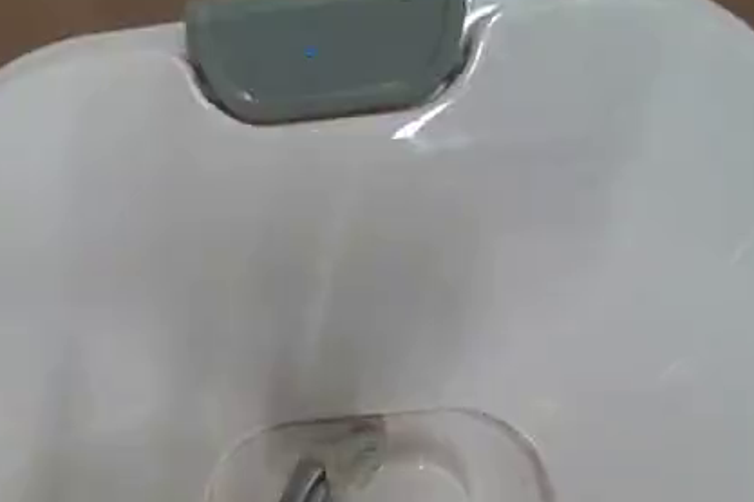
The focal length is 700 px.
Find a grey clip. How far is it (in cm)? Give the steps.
Pixel: (351, 46)
Edge pixels: (197, 68), (462, 30)
Size in the image = sqrt((462 - 197)^2 + (68 - 30)^2) = 268 px
Physical size: about 6.0 cm
Depth = focal length * physical size / size in the image = 700 * 6.0 / 268 = 15.7 cm
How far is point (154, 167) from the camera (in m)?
0.16
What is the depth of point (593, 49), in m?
0.16
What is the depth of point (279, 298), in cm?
16.8
